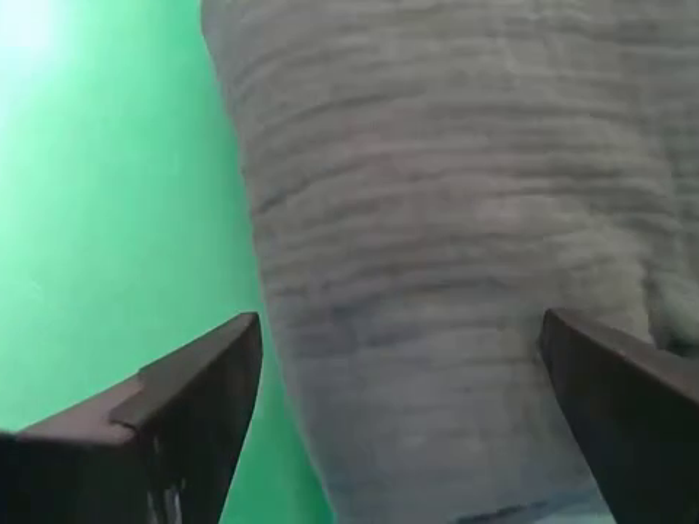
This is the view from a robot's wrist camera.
Given 20 centimeters, is the dark olive garment at x=474, y=262 nearer the camera than that? Yes or no? Yes.
Which object has the greater depth, the spot at pixel x=72, y=156 or the spot at pixel x=354, y=318? spot at pixel x=72, y=156
the spot at pixel x=645, y=485 vs the spot at pixel x=63, y=328, which is further away spot at pixel x=63, y=328
distance camera the spot at pixel x=418, y=368
Report lengths in centimetres. A rough figure will do. Number only. 11
Please determine how far apart the dark olive garment at x=474, y=262 and the spot at pixel x=72, y=156 are. Report lengths in centimetres. A rough figure will do. Number only. 16
how far away is the spot at pixel x=367, y=265 from the camera in this shot
Report lengths in centimetres. A rough figure will do. Number only. 11
If you measured straight from the spot at pixel x=367, y=265 to the spot at pixel x=510, y=217 with a ruler, what would you get? Report lengths in centimetres. A rough figure will do. Number only. 4
How far back from the lens is the spot at pixel x=510, y=217? Report lengths in centimetres. A rough figure will do. Number only. 11
